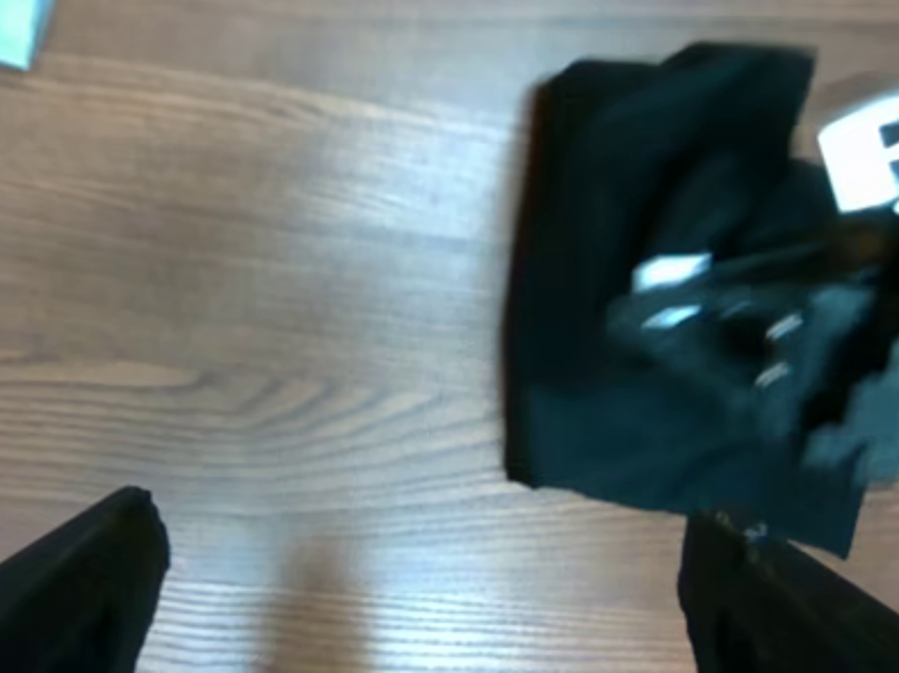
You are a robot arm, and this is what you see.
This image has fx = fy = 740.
How far left or right should I steer the arm to line up with the dark fabric at pixel (667, 174)?
[1] right by 0.14 m
[2] left by 0.14 m
=> 1
What's the approach distance from the fingertips to the dark fabric at pixel (667, 174)?
[1] 0.33 m
[2] 0.73 m
=> 1
